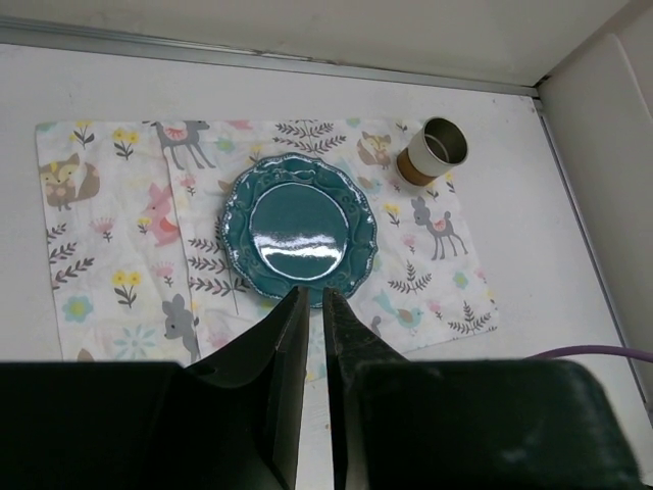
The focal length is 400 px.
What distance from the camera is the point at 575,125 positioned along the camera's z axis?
0.792 metres

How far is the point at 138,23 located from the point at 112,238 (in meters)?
0.285

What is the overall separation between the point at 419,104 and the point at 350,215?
27.0 centimetres

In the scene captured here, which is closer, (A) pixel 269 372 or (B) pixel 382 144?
(A) pixel 269 372

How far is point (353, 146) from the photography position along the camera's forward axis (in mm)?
592

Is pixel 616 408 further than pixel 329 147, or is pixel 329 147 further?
pixel 616 408

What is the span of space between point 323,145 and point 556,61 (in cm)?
55.6

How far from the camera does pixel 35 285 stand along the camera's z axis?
1.285ft

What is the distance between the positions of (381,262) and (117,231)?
0.326m

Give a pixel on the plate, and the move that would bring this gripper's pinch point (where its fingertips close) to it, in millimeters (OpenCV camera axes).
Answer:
[298,230], offset (-34, -43, 364)

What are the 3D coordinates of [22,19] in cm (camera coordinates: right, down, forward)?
(-35.7, -26.9, 46.3)

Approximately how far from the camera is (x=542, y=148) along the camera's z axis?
770 millimetres

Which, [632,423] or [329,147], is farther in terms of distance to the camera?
[632,423]

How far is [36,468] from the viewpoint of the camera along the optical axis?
0.095 feet

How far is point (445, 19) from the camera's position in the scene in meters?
0.612

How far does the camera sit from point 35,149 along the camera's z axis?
1.403 ft

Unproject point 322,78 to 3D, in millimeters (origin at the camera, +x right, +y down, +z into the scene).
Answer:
(-10, -265, 610)

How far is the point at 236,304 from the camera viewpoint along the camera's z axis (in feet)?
1.509
